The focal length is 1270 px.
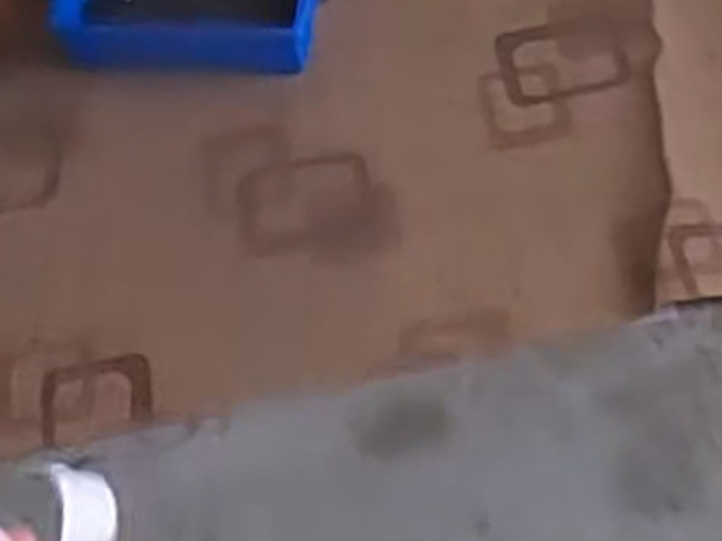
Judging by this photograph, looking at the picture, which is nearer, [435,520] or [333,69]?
[435,520]

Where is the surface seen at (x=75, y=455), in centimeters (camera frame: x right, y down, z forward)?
(-33.3, 21.7, 150.9)

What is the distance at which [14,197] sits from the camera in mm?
1725

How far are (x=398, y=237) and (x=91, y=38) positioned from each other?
53.4cm

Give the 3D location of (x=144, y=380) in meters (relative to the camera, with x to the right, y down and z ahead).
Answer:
(-0.265, 0.136, 1.577)

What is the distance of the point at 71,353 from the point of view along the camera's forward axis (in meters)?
1.602

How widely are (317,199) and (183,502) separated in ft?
1.418

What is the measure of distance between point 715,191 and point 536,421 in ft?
1.336

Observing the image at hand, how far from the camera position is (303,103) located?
5.629ft

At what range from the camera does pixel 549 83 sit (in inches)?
66.39

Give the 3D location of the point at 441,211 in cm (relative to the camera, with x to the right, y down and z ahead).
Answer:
(10.3, -7.5, 161.8)

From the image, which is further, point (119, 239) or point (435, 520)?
point (119, 239)

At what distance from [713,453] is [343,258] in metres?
0.522

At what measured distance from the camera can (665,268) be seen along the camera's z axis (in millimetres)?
1519

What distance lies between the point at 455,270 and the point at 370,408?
205mm

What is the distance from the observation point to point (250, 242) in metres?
1.653

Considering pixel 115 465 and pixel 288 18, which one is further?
pixel 288 18

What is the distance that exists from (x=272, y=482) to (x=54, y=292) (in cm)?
39.4

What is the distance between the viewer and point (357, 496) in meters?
1.447

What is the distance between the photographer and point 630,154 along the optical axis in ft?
5.306

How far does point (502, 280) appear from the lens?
5.078 feet
